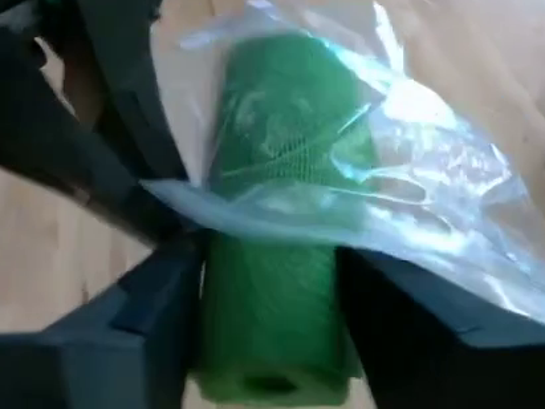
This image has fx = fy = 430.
Report fingertip-to-green bandage roll range. Use a full sentence. Measured at the fingertips, my distance to the green bandage roll is 1.4 inches.
